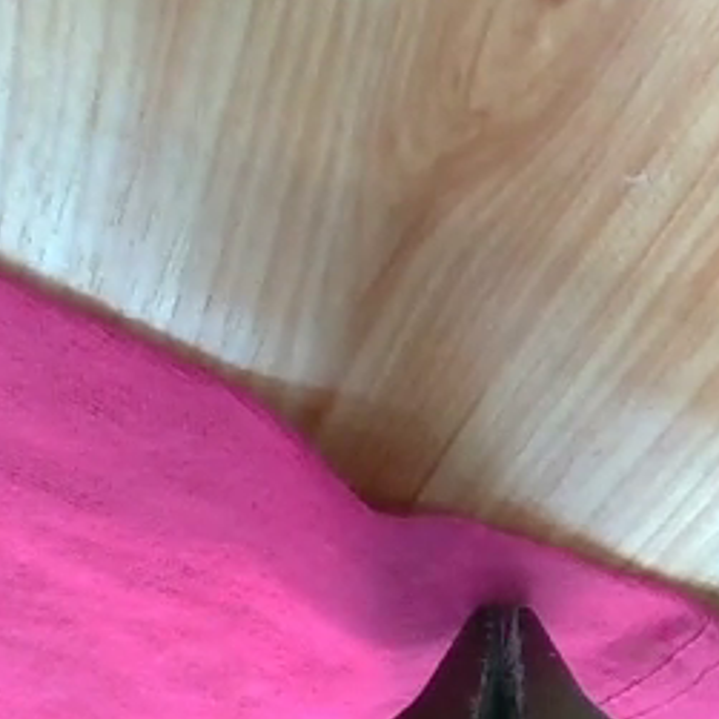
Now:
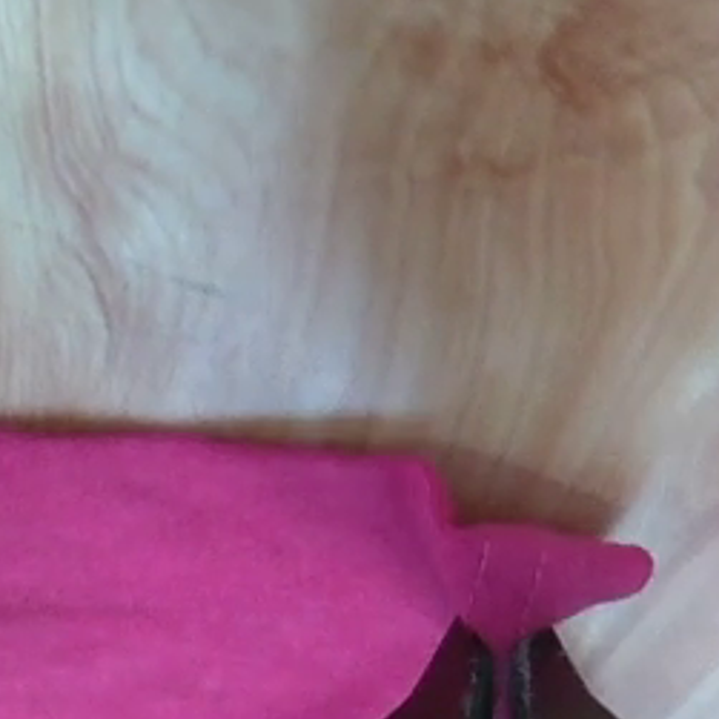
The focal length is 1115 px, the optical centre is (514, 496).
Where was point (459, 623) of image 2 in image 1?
moved
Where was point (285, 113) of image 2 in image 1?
out of view
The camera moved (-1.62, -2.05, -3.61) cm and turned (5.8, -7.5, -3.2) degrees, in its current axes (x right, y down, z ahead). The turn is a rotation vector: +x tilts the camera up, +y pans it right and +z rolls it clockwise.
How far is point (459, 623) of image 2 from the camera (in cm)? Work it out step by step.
Match in image 1: it moved, so can't triangulate
Estimated depth ≈ 14.3 cm
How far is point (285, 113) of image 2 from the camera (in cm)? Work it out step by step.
Match in image 1: out of view, so can't triangulate
Estimated depth ≈ 10.4 cm
